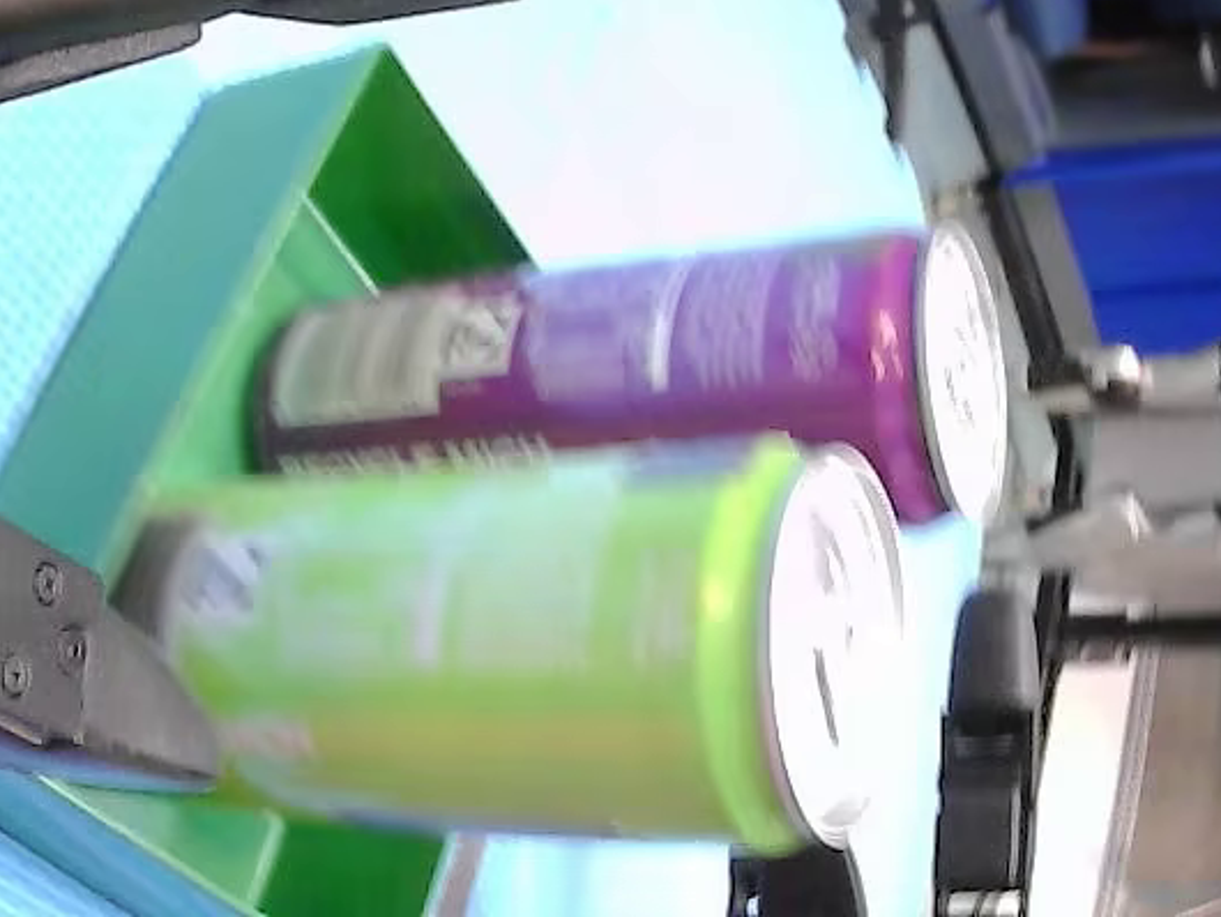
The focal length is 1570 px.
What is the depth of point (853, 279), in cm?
25.2
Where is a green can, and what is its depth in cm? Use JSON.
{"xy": [611, 641], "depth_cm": 19.1}
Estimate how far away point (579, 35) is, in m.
0.457
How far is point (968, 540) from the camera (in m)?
0.775
